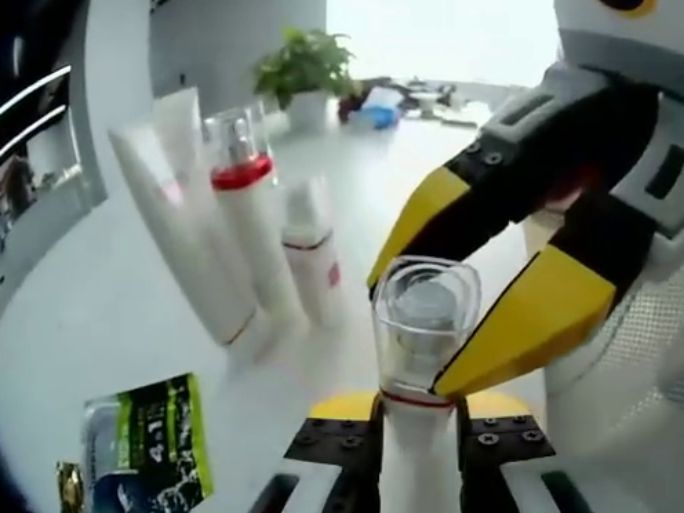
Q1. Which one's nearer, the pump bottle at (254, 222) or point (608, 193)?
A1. point (608, 193)

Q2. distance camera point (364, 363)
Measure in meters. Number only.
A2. 0.197

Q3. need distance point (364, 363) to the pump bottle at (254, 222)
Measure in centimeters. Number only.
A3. 12.2

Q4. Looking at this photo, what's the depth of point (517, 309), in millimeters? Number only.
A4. 56

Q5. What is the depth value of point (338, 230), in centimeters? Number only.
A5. 34.8

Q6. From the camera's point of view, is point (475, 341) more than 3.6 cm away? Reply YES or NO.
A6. YES

